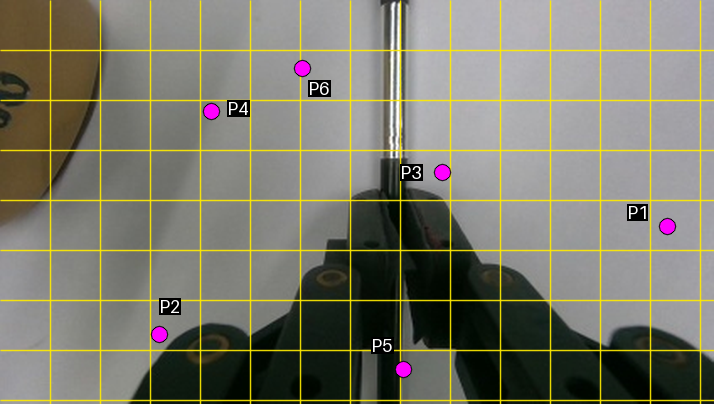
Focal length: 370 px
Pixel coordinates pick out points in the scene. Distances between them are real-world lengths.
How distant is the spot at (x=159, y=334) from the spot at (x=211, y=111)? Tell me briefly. About 7.1 cm apart.
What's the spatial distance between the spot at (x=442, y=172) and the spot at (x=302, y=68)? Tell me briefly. I get 4.9 cm.
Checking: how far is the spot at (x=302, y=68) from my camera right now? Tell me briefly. It's 10.2 cm away.
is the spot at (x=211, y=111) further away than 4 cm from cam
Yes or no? yes
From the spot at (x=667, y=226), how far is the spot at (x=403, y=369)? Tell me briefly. Estimated: 8.8 cm.
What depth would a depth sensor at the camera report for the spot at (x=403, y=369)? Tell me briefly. It's roughly 10.7 cm from the lens.
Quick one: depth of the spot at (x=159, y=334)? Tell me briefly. About 11.4 cm.
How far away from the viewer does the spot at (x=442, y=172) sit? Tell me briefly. Approximately 10.5 cm.
